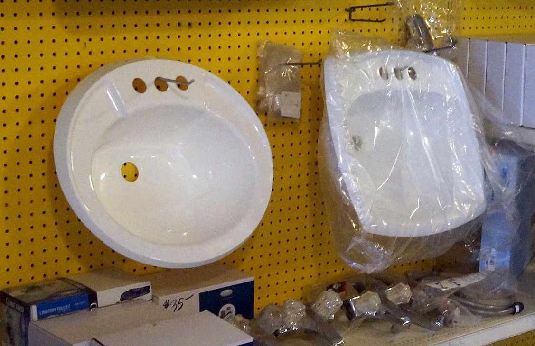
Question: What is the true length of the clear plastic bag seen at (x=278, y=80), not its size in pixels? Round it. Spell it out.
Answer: seventeen centimetres

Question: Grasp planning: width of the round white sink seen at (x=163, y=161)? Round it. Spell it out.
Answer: forty-seven centimetres

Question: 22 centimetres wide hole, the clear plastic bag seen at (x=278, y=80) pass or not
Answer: yes

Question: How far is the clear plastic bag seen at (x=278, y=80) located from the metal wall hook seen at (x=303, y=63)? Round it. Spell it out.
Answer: seven centimetres

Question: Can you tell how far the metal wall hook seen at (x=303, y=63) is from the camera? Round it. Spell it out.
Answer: two hundred thirty-one centimetres

